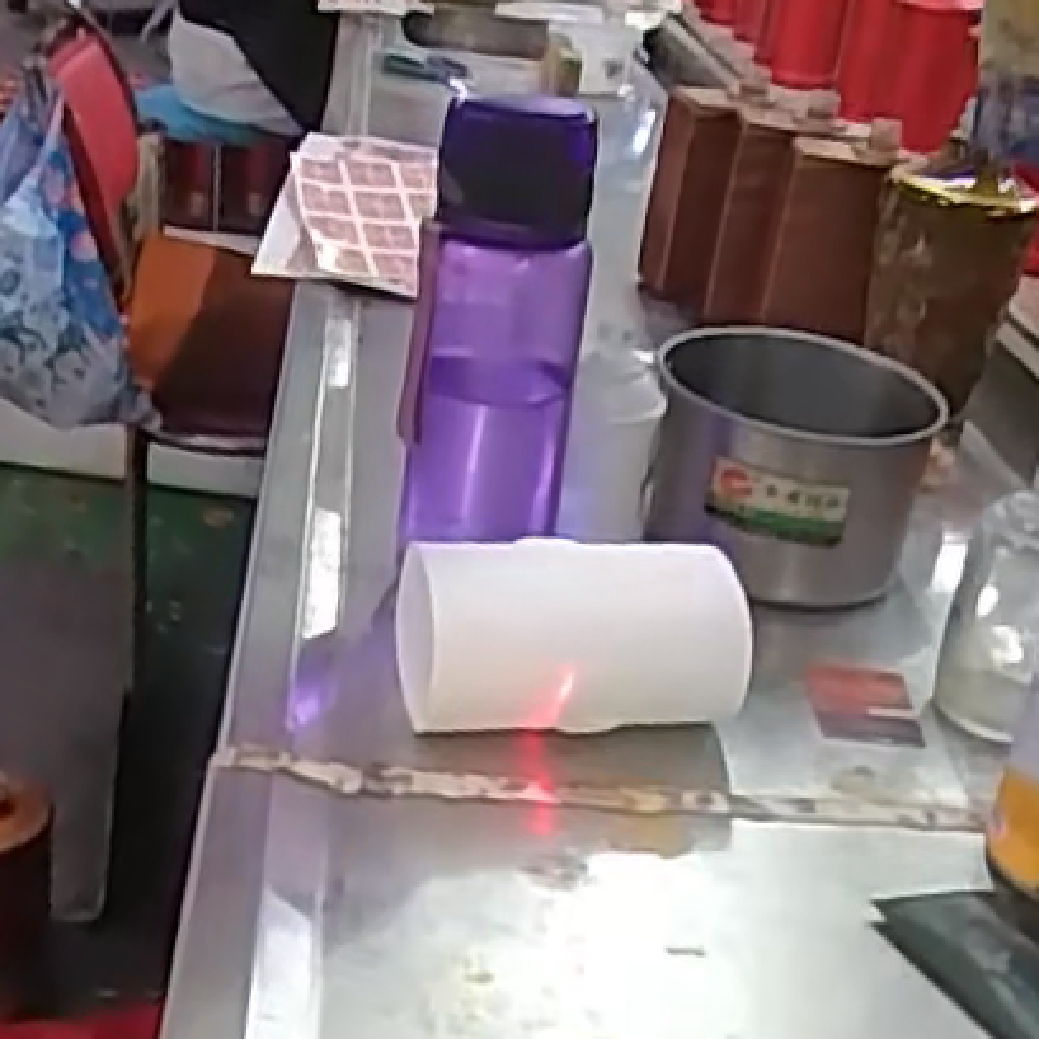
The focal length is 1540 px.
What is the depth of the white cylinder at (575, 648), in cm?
61.6
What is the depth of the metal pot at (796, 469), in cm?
77.4
